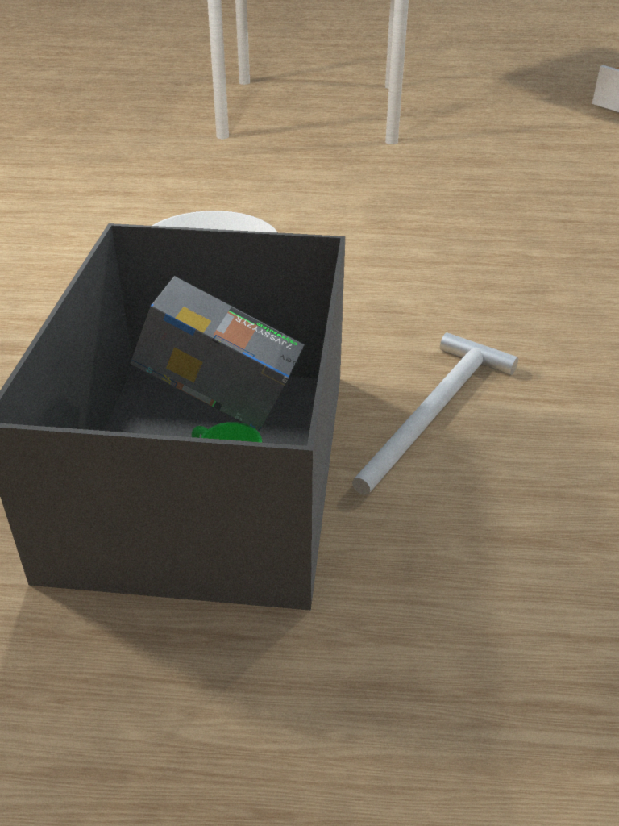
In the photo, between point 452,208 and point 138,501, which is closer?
point 138,501

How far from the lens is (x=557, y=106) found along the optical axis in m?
2.039

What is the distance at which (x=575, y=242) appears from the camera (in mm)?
1483

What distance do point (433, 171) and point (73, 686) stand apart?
51.29 inches

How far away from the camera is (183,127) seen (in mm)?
1913

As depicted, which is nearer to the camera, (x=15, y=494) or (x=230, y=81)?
(x=15, y=494)

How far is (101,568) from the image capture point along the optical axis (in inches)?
33.26

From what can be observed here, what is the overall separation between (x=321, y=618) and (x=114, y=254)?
0.535 meters

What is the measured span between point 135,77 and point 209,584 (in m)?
1.756

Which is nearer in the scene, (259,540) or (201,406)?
(259,540)

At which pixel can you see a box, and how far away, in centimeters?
(215, 352), 89.6 centimeters

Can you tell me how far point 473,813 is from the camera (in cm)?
69.2

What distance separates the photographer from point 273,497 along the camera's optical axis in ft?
2.475

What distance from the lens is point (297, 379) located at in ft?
3.790

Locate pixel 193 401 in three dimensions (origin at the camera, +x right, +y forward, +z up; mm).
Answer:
(-156, 1116, 16)

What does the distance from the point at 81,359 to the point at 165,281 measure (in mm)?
178

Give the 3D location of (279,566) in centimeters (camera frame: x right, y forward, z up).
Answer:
(-3.0, 81.4, -15.1)

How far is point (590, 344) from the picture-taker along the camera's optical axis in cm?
123.3
